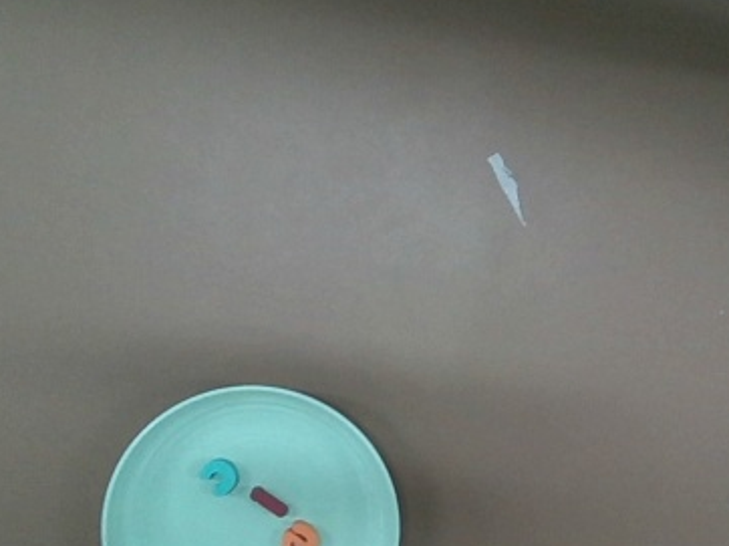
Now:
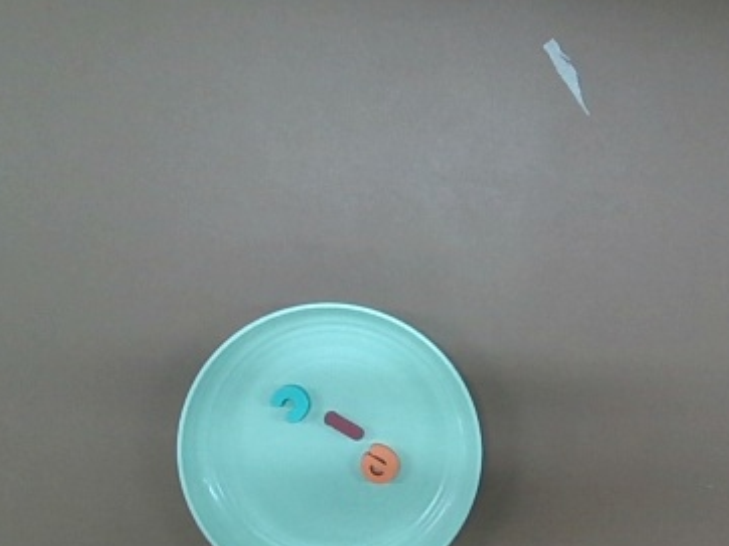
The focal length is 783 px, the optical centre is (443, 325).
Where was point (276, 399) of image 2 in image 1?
[205, 472]
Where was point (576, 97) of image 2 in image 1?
[515, 208]
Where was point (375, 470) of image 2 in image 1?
out of view
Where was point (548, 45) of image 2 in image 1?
[492, 158]
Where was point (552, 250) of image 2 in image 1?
[481, 349]
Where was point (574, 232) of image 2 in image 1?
[503, 334]
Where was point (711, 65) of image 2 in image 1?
[641, 190]
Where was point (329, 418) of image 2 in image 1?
[255, 493]
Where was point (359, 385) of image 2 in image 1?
[287, 464]
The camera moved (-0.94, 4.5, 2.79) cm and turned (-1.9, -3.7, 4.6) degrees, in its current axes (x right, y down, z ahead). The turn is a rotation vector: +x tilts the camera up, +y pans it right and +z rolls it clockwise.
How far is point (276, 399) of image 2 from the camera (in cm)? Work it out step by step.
Match in image 1: (205, 472)
Lens distortion: small
Corrected for the turn = (205, 472) rotated by (1.9, 3.7, -4.6) degrees = (272, 459)
Disparity in y = 459 - 399 = 60 px
Pixels from centre = 459 - 325 = 134 px
Depth = (focal length · move down - pixels from centre · move ahead) / disparity = (783 · 4.5 - 134 · 2.79) / 60 = (3523.5 - 373.86) / 60 = 3149.64 / 60 = 52.5 cm
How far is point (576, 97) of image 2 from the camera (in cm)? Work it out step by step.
Match in image 1: (515, 208)
Lens distortion: small
Corrected for the turn = (515, 208) rotated by (1.9, 3.7, -4.6) degrees = (556, 173)
Disparity in y = 173 - 97 = 76 px
Pixels from centre = 173 - 325 = -152 px
Depth = (focal length · move down - pixels from centre · move ahead) / disparity = (783 · 4.5 - (-152) · 2.79) / 76 = (3523.5 - (-424.08)) / 76 = 3947.58 / 76 = 51.9 cm
